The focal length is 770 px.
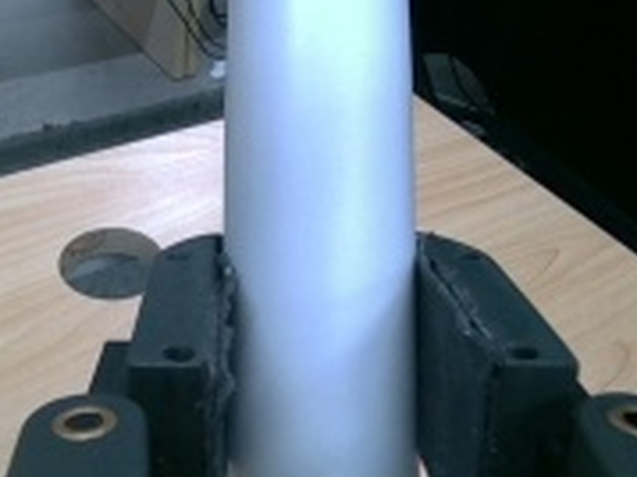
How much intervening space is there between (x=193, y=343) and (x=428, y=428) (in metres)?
0.033

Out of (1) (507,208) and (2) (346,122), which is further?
(1) (507,208)

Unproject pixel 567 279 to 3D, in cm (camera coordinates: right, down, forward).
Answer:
(12.4, 2.1, 40.4)

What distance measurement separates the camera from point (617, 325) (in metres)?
0.384

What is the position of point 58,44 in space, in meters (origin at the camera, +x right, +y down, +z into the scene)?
(-0.577, -0.432, 1.665)

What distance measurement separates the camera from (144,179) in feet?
1.334

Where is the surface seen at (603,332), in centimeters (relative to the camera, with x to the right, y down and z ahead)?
(13.3, 4.5, 37.9)

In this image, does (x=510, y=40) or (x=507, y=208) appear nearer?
(x=507, y=208)

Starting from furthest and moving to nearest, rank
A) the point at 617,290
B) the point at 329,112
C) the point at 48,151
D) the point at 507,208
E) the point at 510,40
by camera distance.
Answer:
the point at 48,151 > the point at 510,40 > the point at 507,208 > the point at 617,290 > the point at 329,112

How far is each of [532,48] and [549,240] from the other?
53.9 cm

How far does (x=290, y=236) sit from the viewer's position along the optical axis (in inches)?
3.57

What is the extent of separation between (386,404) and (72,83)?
1.585 meters

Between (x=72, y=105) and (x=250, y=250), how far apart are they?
4.957ft

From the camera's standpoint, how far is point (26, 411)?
0.935ft

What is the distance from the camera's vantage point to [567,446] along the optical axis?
0.075 meters

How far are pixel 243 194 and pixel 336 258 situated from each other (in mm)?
14

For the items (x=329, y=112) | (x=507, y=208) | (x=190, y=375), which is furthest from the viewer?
(x=507, y=208)

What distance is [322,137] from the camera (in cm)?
9.2

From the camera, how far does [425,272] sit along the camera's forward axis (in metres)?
0.094

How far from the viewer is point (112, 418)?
0.224ft

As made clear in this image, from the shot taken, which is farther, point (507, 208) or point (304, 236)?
point (507, 208)

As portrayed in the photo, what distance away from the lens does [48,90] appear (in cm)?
152.0

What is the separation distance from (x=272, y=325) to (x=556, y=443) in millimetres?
33
